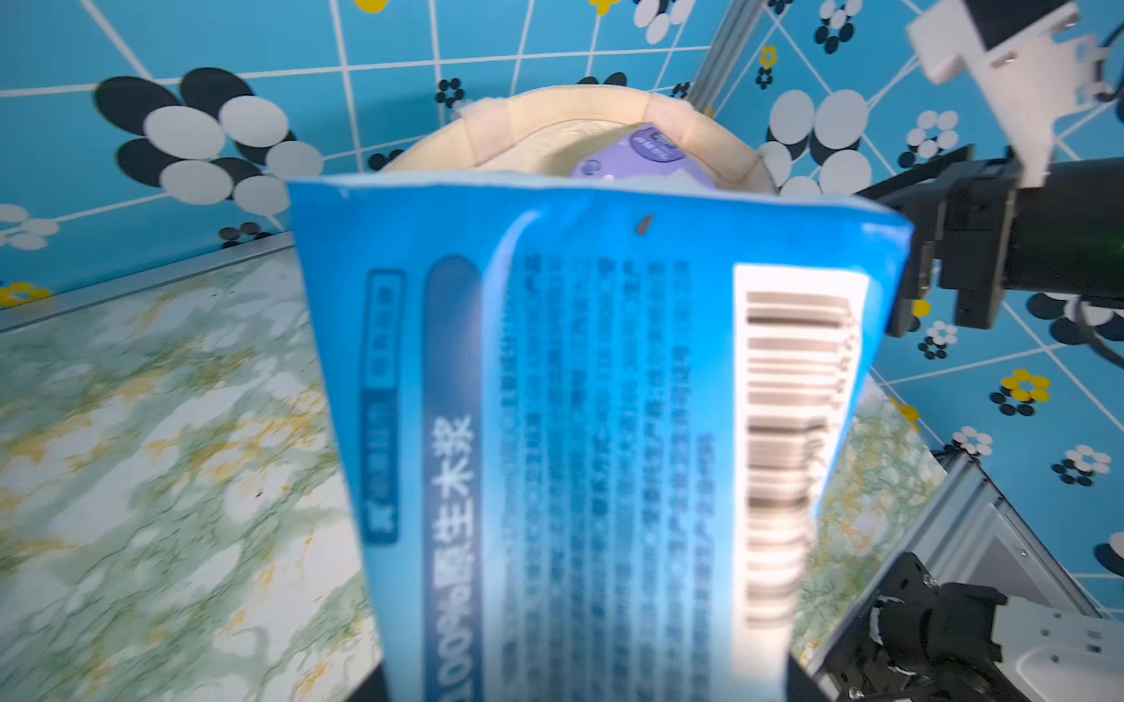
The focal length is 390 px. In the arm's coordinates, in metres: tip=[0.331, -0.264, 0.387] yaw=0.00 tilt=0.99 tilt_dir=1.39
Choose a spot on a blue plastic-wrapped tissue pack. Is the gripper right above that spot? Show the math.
Blue plastic-wrapped tissue pack: pixel (595, 354)
Going straight down, the gripper lands at: (487, 557)
Gap right in the image ≈ -0.014 m (measured in the arm's xy plane; from this camera angle, the point appears right of the landing spot)
Gap up in the image ≈ 0.021 m
Image right, in the arm's axes = (cos(yaw), sin(yaw)) = (cos(0.00), sin(0.00)) = (1.000, 0.000)
Image up, in the arm's axes = (-sin(yaw), cos(yaw)) = (0.000, 1.000)
Move = gap right * image right + gap up * image up = -0.014 * (1.000, 0.000) + 0.021 * (0.000, 1.000) = (-0.014, 0.021) m
New position = tip + move = (0.331, -0.264) + (-0.014, 0.021) = (0.317, -0.243) m
Distance to move = sqrt((-0.014)^2 + 0.021^2) = 0.025 m
Lined up (within 0.02 m)? 0.025 >= 0.02, so no
